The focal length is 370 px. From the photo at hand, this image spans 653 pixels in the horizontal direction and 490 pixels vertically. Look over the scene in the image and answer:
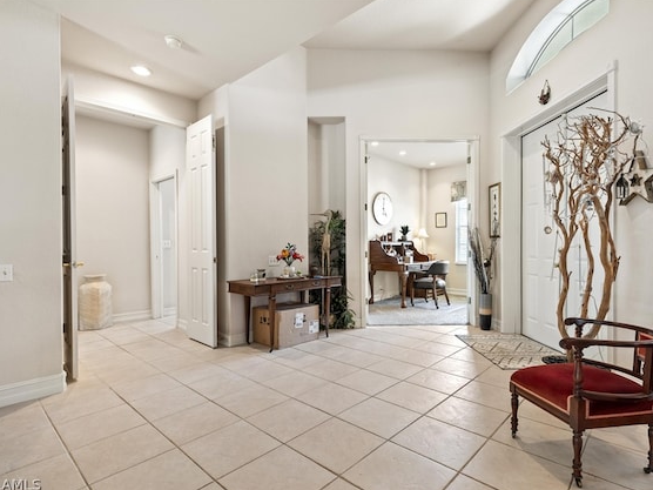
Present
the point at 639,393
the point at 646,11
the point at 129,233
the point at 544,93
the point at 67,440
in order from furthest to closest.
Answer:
1. the point at 129,233
2. the point at 544,93
3. the point at 646,11
4. the point at 67,440
5. the point at 639,393

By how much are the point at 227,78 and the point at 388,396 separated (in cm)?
351

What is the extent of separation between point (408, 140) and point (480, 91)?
1.18 m

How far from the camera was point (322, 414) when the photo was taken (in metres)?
2.46

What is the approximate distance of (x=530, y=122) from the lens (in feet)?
13.4

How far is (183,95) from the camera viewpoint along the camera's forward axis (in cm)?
452

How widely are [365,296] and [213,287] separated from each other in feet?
6.62

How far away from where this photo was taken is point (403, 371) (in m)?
3.24

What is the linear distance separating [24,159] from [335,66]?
3.66 meters

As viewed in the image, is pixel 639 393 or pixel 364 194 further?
pixel 364 194

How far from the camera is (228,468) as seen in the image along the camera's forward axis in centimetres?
189

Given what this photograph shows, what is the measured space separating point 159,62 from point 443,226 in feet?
21.6

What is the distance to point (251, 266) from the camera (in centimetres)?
435

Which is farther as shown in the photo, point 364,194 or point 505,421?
point 364,194

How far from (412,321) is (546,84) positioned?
3.34m

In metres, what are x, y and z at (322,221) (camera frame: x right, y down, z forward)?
(-0.06, -0.33, 5.21)

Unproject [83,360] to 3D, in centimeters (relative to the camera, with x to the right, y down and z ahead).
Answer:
(-238, 113, 368)

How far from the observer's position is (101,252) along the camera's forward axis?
531cm

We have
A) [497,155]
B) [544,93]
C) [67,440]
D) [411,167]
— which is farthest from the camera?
[411,167]

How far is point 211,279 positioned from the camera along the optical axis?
4.05m

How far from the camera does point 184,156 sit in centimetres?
501

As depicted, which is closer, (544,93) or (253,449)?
(253,449)

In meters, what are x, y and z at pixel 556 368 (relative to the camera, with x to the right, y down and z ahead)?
(1.34, 0.72, 2.13)
